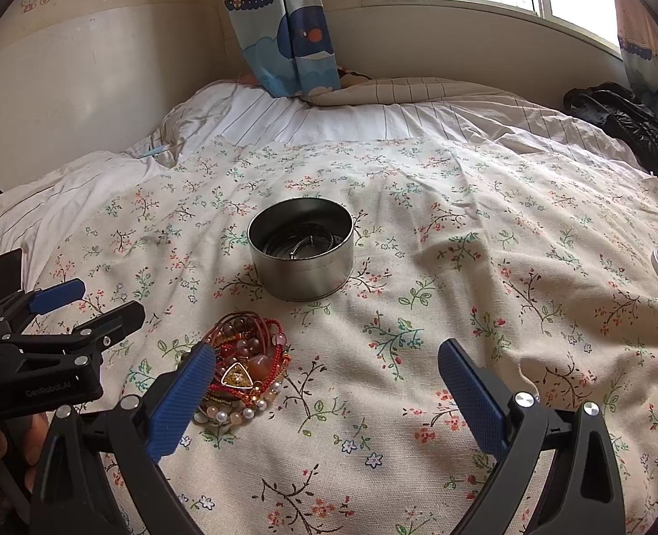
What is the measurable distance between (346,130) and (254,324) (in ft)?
1.91

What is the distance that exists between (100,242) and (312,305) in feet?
1.21

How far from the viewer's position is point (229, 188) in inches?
17.98

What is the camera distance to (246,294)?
254mm

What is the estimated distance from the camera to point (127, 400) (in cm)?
6.0

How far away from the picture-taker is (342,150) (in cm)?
50.0

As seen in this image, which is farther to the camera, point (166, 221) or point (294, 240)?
point (166, 221)

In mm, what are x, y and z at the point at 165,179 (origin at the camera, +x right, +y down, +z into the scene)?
(-325, -176, 458)

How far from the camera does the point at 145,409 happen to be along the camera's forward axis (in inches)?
2.39

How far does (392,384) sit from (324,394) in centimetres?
4.6

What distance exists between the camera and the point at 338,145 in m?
0.55

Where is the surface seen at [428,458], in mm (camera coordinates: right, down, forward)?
(54, 103, 114)

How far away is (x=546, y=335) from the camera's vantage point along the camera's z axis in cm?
15.7

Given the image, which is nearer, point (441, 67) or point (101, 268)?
point (101, 268)

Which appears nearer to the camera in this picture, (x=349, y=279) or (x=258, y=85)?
(x=349, y=279)

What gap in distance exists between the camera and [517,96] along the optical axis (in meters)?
0.64

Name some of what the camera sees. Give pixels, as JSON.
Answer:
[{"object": "round metal tin", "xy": [301, 254]}]
